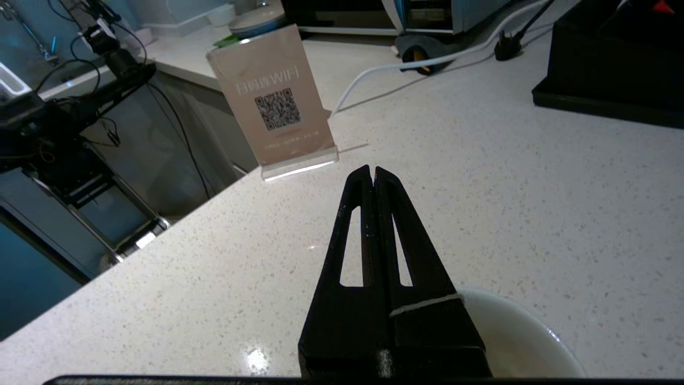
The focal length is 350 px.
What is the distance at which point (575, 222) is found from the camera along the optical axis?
28.3 cm

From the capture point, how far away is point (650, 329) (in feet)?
0.702

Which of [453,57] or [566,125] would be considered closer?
[566,125]

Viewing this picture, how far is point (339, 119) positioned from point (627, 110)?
33.7cm

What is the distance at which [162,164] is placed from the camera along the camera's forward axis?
149.6 cm

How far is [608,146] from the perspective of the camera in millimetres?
336

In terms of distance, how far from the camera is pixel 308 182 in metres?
0.416

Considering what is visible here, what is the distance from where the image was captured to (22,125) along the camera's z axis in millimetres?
851

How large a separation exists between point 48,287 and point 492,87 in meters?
1.721

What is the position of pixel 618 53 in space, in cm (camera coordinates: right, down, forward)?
(26.4, -13.7, 32.7)

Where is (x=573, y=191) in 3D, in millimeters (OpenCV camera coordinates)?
(207, -5, 307)

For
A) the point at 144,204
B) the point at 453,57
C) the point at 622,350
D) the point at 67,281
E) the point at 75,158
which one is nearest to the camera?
the point at 622,350

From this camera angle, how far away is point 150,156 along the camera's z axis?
1445mm

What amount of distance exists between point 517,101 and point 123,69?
1194 millimetres

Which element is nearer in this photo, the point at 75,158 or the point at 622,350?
the point at 622,350

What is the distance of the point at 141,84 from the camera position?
122.8 cm

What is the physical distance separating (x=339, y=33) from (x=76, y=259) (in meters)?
1.425

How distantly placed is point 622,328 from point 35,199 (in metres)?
1.688

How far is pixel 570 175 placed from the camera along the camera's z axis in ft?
1.054

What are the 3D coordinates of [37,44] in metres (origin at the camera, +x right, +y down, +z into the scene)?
(-1.300, -0.653, 1.473)

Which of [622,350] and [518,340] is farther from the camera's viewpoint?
[622,350]

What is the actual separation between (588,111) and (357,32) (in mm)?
473

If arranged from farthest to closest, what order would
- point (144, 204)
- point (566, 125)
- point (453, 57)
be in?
point (144, 204) → point (453, 57) → point (566, 125)
